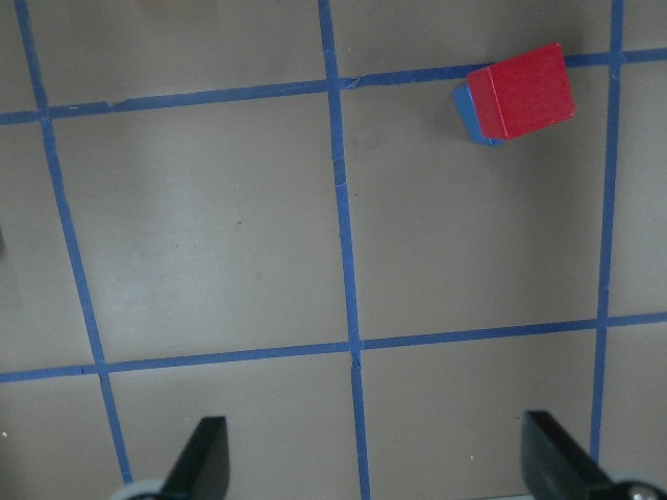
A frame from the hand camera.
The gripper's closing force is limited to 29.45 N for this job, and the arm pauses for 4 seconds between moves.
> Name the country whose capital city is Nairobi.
Nairobi is the capital of Kenya.
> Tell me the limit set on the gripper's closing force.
The closing force is limited to 29.45 N.
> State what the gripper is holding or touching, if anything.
The gripper isn't holding or touching anything.
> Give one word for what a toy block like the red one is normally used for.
Building
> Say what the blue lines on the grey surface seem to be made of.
They seem to be made of adhesive tape.
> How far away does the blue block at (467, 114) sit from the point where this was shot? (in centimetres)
39.0cm.
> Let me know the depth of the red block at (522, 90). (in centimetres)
32.1cm.
